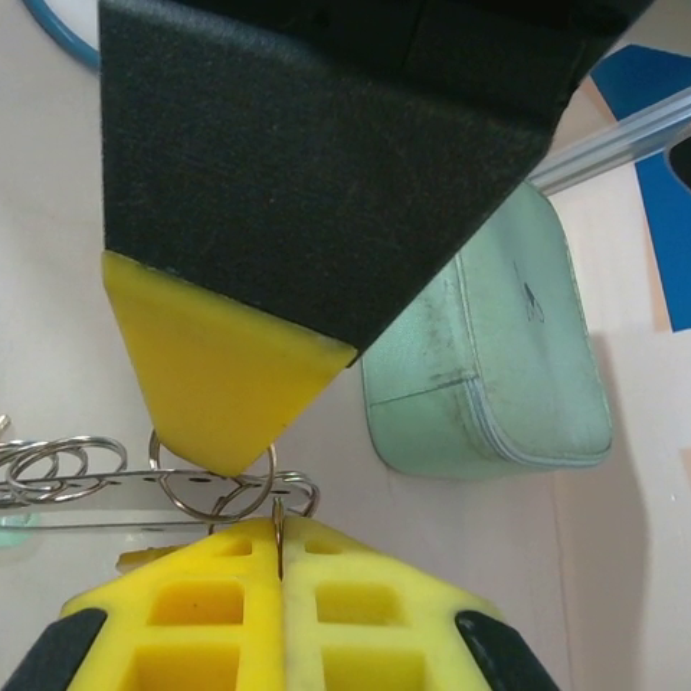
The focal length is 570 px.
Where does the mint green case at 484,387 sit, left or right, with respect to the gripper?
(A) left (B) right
B
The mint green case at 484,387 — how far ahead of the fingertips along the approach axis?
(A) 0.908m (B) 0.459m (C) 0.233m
C
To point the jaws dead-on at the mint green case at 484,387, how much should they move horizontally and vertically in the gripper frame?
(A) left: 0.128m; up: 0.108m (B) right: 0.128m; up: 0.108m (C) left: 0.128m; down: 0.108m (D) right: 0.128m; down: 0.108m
D
